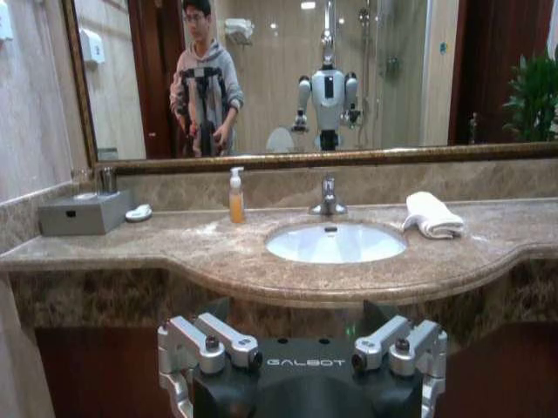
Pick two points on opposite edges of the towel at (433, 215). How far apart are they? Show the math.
Real size ≈ 10.8 cm
Edges: (430, 238), (437, 198)
Apparent size = √((437 - 430)² + (238 - 198)²) = 41 px
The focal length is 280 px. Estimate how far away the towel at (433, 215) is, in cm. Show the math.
Distance = focal length × real size / apparent size = 280 × 10.8 / 41 = 73.8 cm
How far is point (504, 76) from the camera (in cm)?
153.0
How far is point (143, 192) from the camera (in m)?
1.071
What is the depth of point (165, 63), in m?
2.071
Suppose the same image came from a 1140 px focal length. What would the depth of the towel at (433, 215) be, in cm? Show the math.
Distance = focal length × real size / apparent size = 1140 × 10.8 / 41 = 300.3 cm
